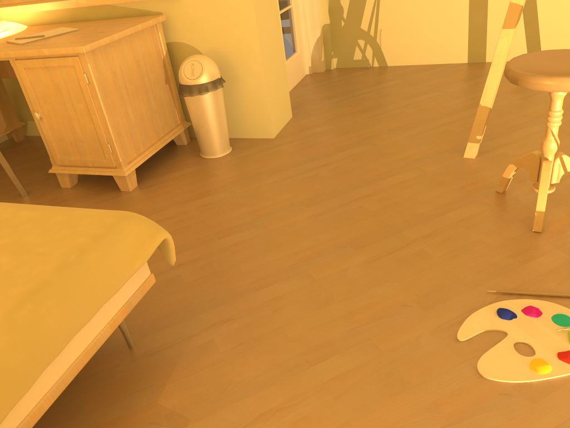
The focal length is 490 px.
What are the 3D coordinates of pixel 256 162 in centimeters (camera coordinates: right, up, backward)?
(-15, 27, -259)

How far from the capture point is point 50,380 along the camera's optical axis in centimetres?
115

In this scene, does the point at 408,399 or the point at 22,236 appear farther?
the point at 22,236

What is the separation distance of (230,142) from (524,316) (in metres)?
1.90

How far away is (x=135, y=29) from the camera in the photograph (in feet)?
7.90

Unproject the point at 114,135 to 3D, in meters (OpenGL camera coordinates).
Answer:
(-0.81, 0.37, -2.35)

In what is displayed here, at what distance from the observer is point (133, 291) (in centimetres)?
142

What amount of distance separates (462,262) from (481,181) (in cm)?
59

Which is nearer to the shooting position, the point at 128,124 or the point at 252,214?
the point at 252,214

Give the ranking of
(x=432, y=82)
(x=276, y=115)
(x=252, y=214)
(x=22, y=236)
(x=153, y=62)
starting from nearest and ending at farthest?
1. (x=22, y=236)
2. (x=252, y=214)
3. (x=153, y=62)
4. (x=276, y=115)
5. (x=432, y=82)

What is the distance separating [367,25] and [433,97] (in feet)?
3.17

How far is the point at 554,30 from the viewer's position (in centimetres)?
332

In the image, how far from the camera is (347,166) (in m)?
2.41

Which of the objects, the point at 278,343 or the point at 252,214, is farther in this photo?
the point at 252,214

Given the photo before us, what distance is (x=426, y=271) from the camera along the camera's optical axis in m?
1.66

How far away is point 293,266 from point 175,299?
16.8 inches

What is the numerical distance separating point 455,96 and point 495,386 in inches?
86.6

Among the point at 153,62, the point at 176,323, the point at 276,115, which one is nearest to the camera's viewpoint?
the point at 176,323

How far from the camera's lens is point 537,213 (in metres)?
1.74

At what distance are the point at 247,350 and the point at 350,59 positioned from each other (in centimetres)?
297

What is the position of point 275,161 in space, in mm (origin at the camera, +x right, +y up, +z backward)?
(-51, 274, -2575)

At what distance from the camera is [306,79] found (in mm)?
3783

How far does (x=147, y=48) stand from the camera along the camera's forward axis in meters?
2.57
